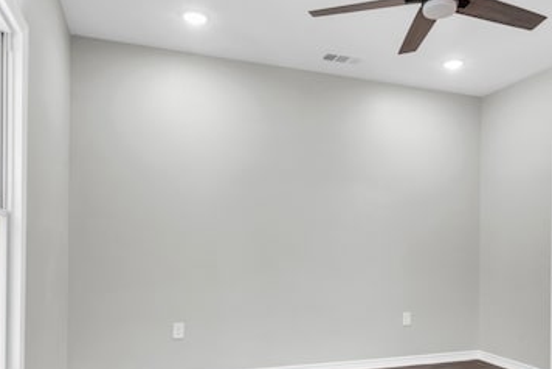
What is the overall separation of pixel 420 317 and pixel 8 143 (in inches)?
151

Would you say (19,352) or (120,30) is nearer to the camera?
(19,352)

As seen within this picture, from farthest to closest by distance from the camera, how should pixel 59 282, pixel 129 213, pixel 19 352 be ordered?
pixel 129 213
pixel 59 282
pixel 19 352

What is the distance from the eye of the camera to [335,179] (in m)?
4.62

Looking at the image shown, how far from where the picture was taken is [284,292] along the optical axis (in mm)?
4346

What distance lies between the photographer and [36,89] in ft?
8.84

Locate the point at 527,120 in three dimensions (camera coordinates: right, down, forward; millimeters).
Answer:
(2382, -605, 4525)

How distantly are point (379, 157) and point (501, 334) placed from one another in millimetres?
2131

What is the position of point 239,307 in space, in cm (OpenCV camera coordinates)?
(-30, 107, 422)

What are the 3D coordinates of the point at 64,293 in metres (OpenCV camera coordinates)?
(-1.51, 0.80, 3.68)

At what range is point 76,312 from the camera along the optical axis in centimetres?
390

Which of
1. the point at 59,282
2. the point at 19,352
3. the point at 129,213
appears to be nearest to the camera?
the point at 19,352

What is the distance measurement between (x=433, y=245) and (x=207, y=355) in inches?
95.7

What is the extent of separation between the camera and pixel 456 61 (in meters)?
4.25

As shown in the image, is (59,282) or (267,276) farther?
(267,276)

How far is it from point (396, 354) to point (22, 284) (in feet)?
11.4

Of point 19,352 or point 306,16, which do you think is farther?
point 306,16

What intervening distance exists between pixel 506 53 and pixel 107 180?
339cm

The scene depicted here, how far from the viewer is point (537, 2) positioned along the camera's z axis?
3241 mm

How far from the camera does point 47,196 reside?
9.83 ft

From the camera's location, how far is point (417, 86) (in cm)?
493

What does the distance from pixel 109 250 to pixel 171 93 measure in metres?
1.37

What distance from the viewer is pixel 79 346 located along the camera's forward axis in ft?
12.7
